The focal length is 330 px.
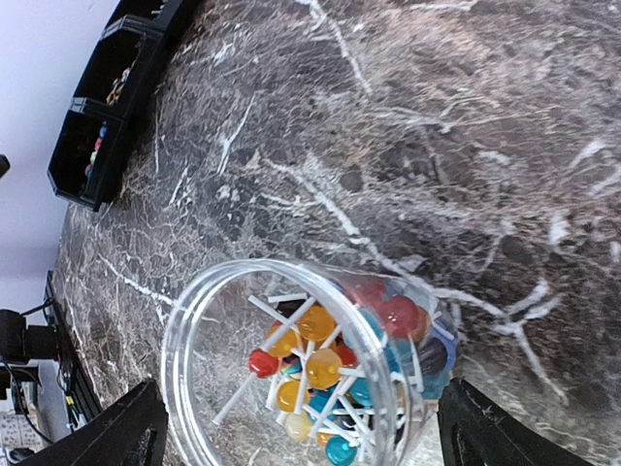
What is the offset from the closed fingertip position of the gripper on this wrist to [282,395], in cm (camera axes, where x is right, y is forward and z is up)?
(-0.8, 3.4, -1.6)

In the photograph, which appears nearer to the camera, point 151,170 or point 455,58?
point 455,58

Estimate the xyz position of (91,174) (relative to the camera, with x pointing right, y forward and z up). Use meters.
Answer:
(-0.264, 0.357, 0.075)

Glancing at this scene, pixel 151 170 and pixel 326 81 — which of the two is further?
pixel 151 170

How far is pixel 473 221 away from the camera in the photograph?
14.5cm

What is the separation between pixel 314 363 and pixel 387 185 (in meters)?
0.103

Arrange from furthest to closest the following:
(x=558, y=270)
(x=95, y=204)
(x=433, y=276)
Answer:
(x=95, y=204) > (x=433, y=276) > (x=558, y=270)

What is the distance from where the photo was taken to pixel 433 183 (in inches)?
6.28

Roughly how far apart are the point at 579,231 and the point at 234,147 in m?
0.239

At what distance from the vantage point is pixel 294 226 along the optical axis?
0.679ft

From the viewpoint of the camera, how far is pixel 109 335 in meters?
0.349

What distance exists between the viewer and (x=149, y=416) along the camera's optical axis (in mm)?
82

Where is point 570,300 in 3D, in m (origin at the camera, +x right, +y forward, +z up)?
(0.118, 0.111, -0.029)

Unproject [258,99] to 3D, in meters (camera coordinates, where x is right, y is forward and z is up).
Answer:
(-0.034, 0.251, 0.107)

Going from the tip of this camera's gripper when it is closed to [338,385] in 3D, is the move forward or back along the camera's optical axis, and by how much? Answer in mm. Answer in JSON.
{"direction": "forward", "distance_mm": 20}

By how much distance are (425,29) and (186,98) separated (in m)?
0.251

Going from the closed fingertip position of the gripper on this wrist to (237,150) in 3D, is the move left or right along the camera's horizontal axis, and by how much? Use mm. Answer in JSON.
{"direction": "left", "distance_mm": 51}

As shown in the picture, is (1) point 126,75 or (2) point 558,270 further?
(1) point 126,75

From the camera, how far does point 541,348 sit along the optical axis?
11.5 centimetres

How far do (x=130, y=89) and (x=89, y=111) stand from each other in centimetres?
5.9

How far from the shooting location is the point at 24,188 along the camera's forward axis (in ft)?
1.705

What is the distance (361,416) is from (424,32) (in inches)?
8.32

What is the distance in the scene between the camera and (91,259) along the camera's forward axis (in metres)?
0.417

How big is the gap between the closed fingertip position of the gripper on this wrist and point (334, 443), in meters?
0.042

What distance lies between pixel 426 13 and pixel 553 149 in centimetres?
12.1

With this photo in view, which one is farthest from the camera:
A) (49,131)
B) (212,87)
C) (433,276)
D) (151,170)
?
(49,131)

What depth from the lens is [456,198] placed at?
5.95 inches
